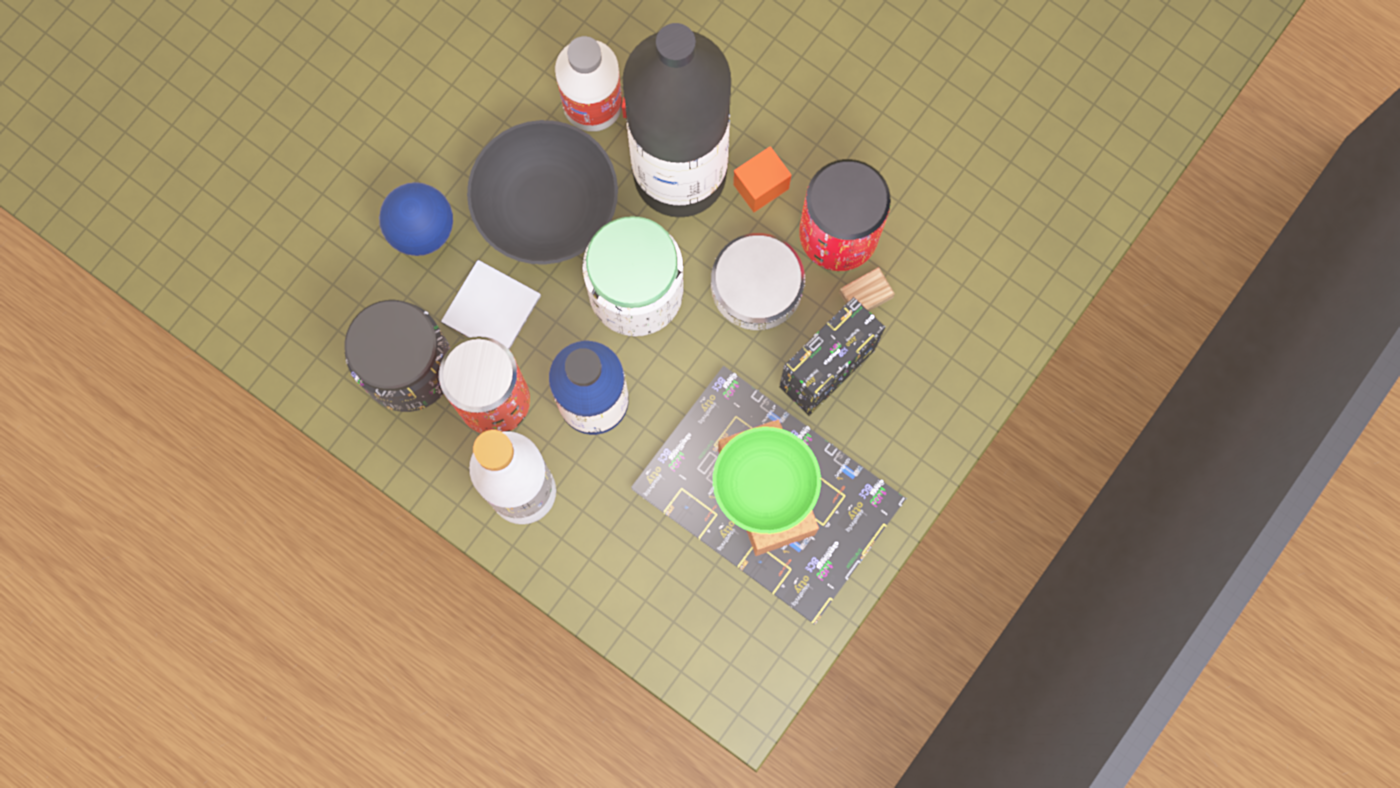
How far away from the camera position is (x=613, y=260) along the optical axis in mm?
1490

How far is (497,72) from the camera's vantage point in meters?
1.637

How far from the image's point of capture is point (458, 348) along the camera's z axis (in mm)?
1459

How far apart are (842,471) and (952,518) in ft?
2.634

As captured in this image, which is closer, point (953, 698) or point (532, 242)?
point (532, 242)

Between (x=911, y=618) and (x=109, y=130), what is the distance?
120.4cm

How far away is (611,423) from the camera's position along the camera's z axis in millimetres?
1541

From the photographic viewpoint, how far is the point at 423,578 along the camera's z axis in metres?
2.302

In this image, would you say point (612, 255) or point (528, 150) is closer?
point (612, 255)

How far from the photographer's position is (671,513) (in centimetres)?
154.3

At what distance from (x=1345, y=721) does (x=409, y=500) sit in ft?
4.466

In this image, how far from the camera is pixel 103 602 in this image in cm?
229.6

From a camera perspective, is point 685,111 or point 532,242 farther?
point 532,242

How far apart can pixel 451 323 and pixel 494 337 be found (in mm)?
42

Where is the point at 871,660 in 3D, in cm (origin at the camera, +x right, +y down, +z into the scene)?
(22.7, 35.3, 228.1)

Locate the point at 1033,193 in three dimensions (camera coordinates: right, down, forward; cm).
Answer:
(31.2, -18.8, 161.4)

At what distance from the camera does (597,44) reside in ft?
4.961
